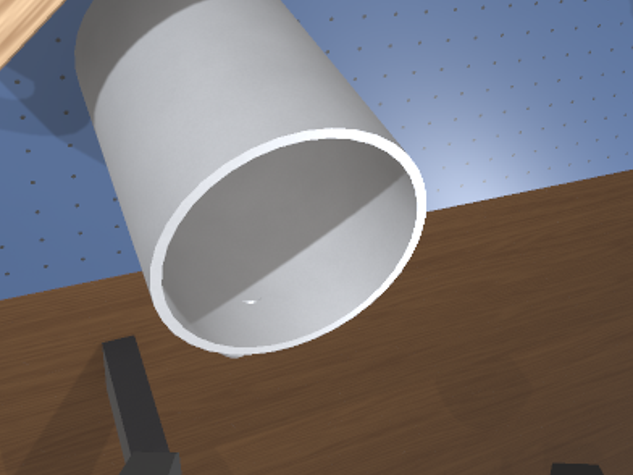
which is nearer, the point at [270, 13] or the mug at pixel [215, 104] mug at pixel [215, 104]
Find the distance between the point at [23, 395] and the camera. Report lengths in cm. 164
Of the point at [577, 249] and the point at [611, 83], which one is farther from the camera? point at [577, 249]
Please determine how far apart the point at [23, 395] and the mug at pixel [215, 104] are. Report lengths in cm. 159
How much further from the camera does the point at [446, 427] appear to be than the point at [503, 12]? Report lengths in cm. 218
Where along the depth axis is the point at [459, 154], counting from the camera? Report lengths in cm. 38
